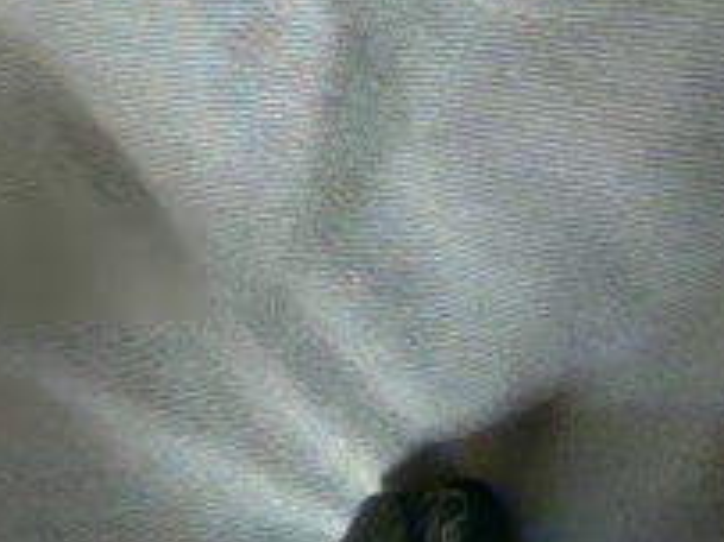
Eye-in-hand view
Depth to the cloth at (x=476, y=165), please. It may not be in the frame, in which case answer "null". ~97 millimeters
